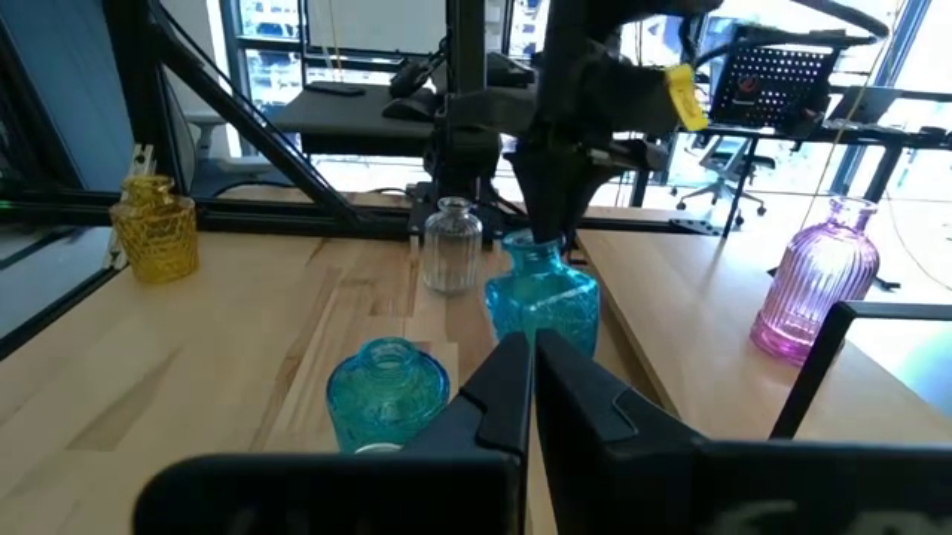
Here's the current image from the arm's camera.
**Is it accurate to tell a viewer of this photo that the yellow vase at (153, 216) sits on the left side of the pink vase at (827, 269)?**
yes

**When the pink vase at (827, 269) is spotted before the yellow vase at (153, 216) during a straight side-to-side glance across the photo, toward which side, left or right, is the glance moving?**
left

